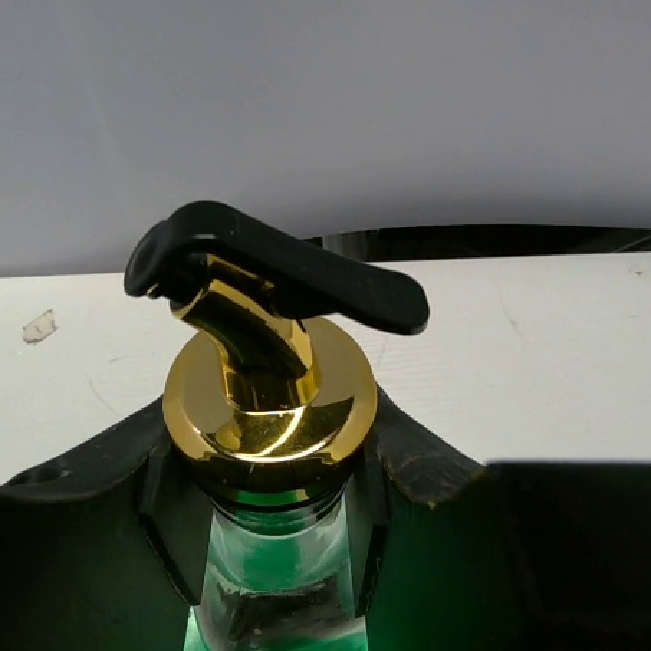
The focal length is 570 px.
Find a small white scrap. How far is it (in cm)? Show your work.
Location: (40, 326)
Opposite edges: (23, 339), (53, 319)
Apparent size = √((53 - 23)² + (339 - 319)²) = 36 px
True size ≈ 2.7 cm
Depth = focal length × true size / apparent size = 570 × 2.7 / 36 = 42.8 cm
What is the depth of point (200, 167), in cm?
42.6
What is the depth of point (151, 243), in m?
0.08
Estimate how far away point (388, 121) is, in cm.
41.0
